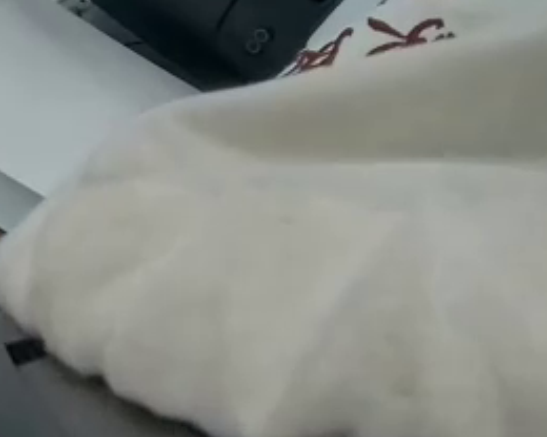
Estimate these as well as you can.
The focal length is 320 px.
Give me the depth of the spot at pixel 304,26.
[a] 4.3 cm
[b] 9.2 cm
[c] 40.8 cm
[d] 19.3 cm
c
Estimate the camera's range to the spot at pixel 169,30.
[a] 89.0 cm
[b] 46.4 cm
b
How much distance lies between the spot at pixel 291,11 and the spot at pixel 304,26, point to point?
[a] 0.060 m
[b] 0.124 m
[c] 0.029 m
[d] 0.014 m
c
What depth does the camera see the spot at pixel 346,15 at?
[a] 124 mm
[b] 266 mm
b
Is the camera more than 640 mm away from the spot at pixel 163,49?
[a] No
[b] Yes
a
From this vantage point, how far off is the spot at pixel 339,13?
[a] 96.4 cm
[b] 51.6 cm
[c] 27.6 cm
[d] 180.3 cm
c
